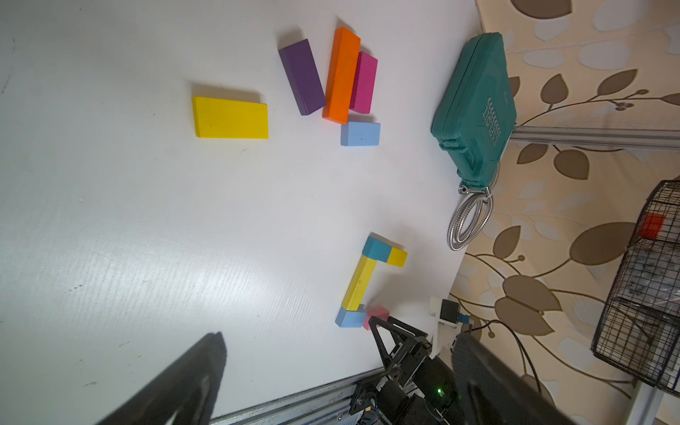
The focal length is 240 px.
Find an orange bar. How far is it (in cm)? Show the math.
Location: (345, 41)
Opposite edges: (328, 73), (354, 77)
Apparent size = √((354 - 328)² + (77 - 73)²) = 26 px
True size ≈ 3.0 cm
Depth = focal length · true size / apparent size = 240 · 3.0 / 26 = 27.7 cm
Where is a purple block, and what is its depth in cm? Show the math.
Location: (296, 55)
Opposite edges: (289, 82), (318, 73)
Apparent size = √((318 - 289)² + (82 - 73)²) = 30 px
True size ≈ 3.1 cm
Depth = focal length · true size / apparent size = 240 · 3.1 / 30 = 24.8 cm
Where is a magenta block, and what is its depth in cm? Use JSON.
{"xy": [367, 64], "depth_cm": 28.3}
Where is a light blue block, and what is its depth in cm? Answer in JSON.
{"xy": [357, 133], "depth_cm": 30.2}
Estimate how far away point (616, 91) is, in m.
0.506
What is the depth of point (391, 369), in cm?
39.1
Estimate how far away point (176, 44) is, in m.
0.181
